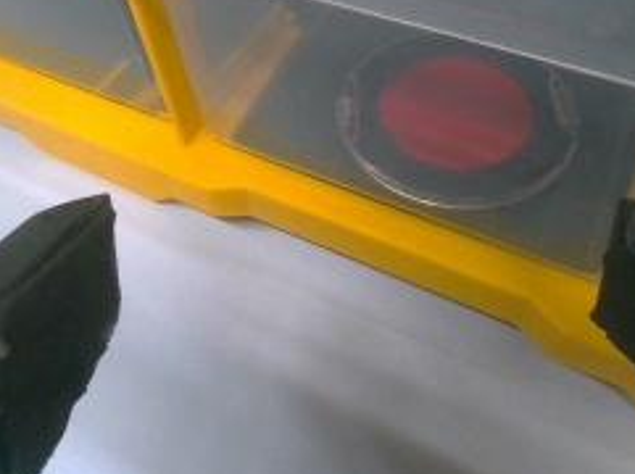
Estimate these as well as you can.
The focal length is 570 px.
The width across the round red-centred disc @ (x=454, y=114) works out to 31 millimetres.
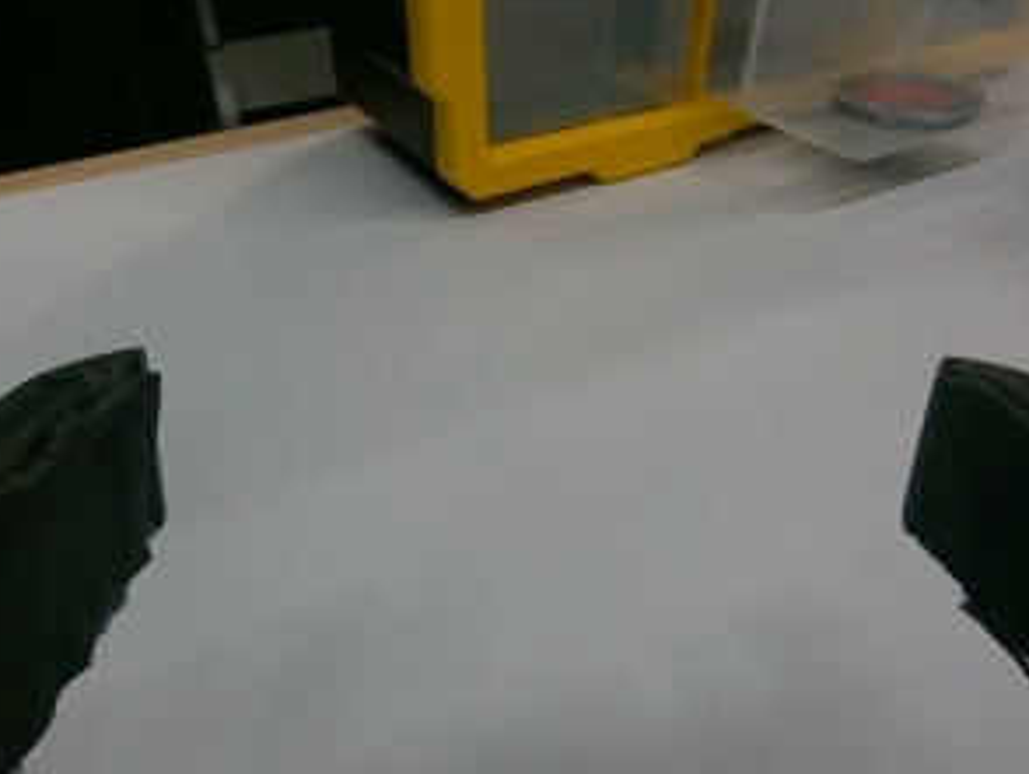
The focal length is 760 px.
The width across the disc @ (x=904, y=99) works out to 22 millimetres.
